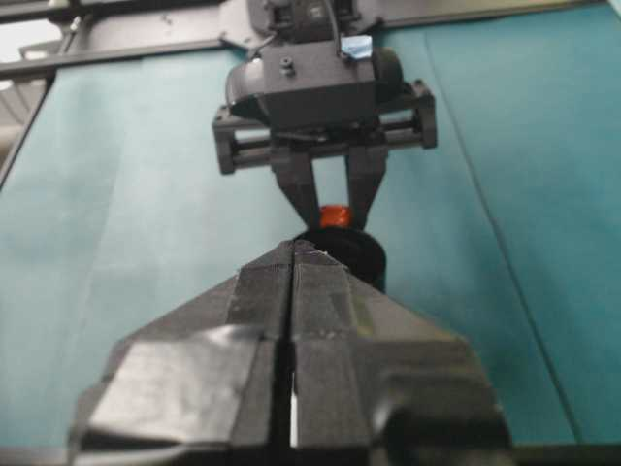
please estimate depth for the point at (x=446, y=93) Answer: 25.8 inches or so.
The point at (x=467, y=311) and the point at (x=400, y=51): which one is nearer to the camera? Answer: the point at (x=467, y=311)
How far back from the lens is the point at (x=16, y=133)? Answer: The point at (x=16, y=133) sits about 26.4 inches away.
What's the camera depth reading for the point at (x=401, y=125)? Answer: 16.1 inches or so.
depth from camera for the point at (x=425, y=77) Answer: About 26.9 inches.
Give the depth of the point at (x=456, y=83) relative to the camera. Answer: Estimated at 26.3 inches.
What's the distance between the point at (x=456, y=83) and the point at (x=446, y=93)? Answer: That's roughly 1.0 inches.
